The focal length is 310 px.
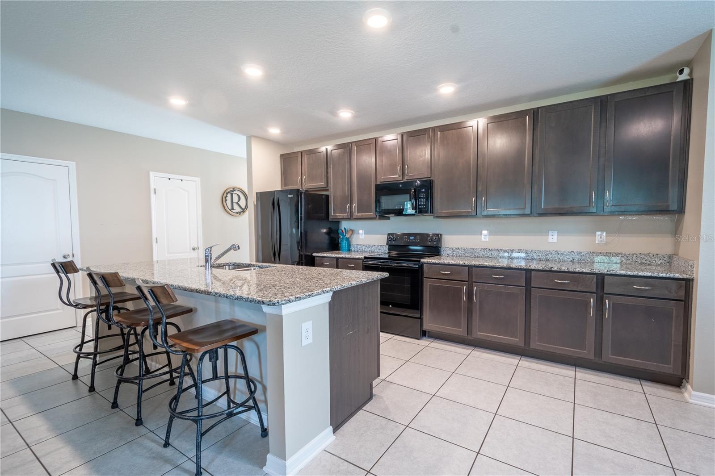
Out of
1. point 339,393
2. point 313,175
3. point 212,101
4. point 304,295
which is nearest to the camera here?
point 304,295

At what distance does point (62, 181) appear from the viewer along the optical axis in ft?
12.5

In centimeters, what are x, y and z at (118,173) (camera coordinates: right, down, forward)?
(-331, -89, 430)

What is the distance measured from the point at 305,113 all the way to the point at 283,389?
9.75 ft

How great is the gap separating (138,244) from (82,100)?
2032 mm

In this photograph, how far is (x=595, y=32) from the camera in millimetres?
2059

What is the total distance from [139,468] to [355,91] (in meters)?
3.14

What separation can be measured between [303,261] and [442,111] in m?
2.51

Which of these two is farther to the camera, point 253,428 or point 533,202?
point 533,202

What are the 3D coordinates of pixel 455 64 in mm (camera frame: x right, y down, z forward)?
(782, -1381, 2471)

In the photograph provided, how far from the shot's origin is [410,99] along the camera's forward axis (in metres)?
3.18

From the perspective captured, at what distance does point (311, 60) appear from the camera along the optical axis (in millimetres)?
2402

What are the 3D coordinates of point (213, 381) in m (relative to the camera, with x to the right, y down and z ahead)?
(-0.98, 0.98, 2.11)

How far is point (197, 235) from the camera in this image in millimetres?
5305

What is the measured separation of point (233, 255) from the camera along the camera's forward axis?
592cm

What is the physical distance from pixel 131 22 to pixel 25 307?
367 cm

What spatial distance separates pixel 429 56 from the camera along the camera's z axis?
2342mm

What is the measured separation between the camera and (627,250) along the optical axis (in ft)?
9.32

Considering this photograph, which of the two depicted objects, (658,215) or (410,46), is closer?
(410,46)

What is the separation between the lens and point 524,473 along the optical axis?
1554 millimetres

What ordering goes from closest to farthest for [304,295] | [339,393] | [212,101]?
[304,295] < [339,393] < [212,101]

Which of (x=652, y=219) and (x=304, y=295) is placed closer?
(x=304, y=295)

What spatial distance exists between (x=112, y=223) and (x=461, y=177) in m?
4.59
